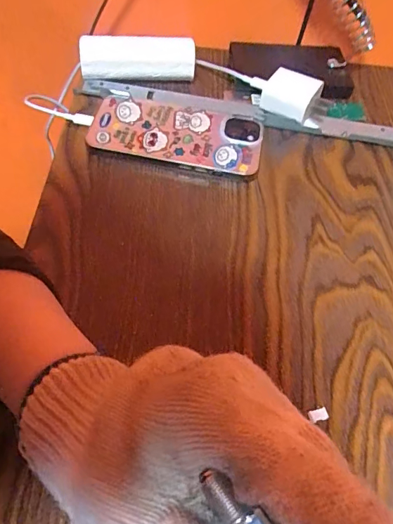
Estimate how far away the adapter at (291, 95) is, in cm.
38.5
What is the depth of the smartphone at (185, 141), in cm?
36.5
